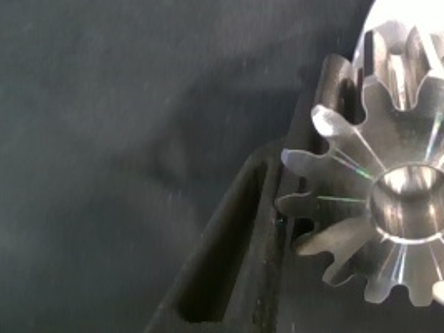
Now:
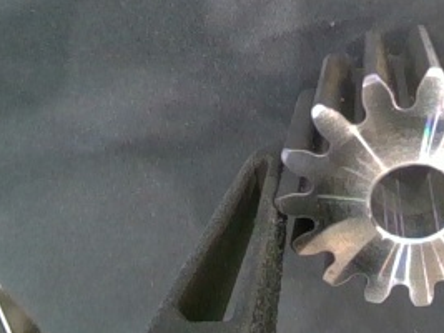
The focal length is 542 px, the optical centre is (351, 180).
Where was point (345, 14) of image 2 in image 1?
[302, 322]
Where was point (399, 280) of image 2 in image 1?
on the gripper
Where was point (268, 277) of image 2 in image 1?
on the gripper
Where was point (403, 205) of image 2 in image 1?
moved
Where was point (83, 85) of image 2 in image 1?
out of view
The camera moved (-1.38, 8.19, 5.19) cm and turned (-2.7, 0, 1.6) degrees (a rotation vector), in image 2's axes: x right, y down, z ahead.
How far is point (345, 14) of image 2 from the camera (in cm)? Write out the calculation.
Same point in image 1: (302, 322)
Lens distortion: small
Without the rotation = (302, 322) rotated by (2.7, 0, -1.6) degrees = (306, 296)
Shift in y = 296 − 14 = 282 px
Pixels from centre = 296 − 180 = 116 px
Depth = (focal length × move down − pixels from centre × move ahead) / shift = (542 × 8.19 − 116 × 5.19) / 282 = (4438.98 − 602.04) / 282 = 3836.94 / 282 = 13.6 cm
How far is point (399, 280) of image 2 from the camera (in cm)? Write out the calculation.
Same point in image 1: it moves with the camera, so can't triangulate
Depth ≈ 10.7 cm
